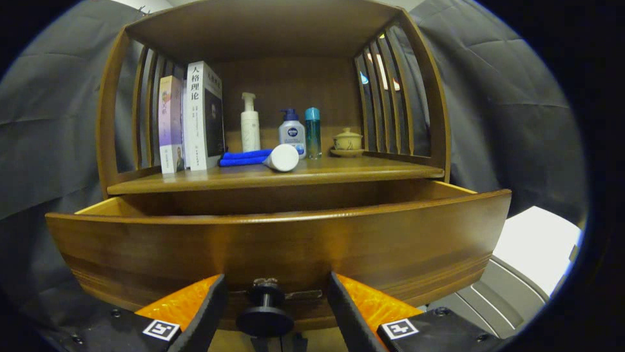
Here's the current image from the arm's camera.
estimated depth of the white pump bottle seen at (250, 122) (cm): 47.2
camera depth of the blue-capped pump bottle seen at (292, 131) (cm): 48.1
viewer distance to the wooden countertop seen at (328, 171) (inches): 11.0
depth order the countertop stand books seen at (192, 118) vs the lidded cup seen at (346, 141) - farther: lidded cup
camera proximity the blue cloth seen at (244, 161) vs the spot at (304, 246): spot at (304, 246)
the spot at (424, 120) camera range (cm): 93.2
